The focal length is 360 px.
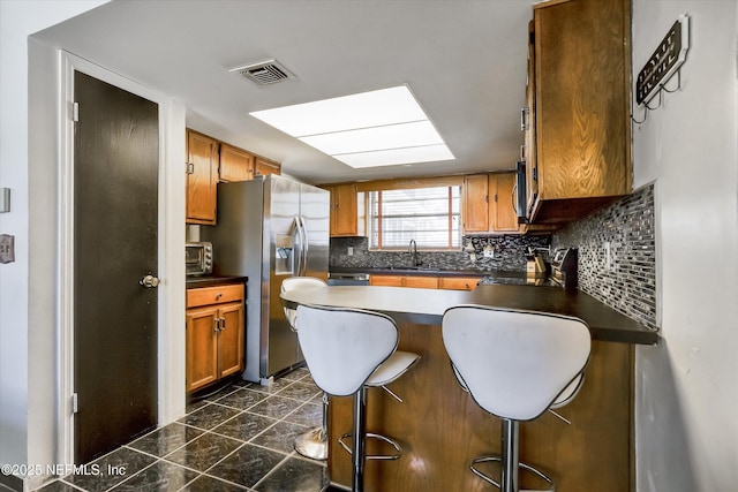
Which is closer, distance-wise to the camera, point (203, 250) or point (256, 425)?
point (256, 425)

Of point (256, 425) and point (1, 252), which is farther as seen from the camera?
point (256, 425)

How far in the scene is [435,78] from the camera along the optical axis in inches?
80.2

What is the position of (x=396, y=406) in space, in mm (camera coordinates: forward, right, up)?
(1562, 117, -692)

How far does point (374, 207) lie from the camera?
5008 mm

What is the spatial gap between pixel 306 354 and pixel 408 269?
334cm

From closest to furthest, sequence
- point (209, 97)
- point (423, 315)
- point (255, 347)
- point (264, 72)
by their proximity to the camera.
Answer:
1. point (423, 315)
2. point (264, 72)
3. point (209, 97)
4. point (255, 347)

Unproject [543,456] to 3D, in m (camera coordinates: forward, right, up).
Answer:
(1.36, 0.66, -0.79)

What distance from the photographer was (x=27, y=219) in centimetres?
170

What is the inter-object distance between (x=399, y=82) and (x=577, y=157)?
1162mm

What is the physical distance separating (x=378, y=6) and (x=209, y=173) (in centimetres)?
224

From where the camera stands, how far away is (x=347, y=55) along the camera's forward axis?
5.95ft

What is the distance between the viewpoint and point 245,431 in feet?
7.34

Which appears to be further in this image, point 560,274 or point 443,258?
point 443,258

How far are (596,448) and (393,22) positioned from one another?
1.85 m

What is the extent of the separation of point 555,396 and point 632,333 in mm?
291

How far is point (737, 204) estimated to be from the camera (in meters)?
0.66

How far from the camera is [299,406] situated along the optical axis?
8.57ft

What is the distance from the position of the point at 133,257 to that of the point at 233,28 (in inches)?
55.7

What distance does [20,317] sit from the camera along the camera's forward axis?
172 centimetres

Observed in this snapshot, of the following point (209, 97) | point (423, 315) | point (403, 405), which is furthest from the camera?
point (209, 97)

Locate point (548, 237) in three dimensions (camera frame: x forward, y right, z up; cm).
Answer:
(444, 220, 10)

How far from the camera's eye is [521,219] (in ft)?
8.94
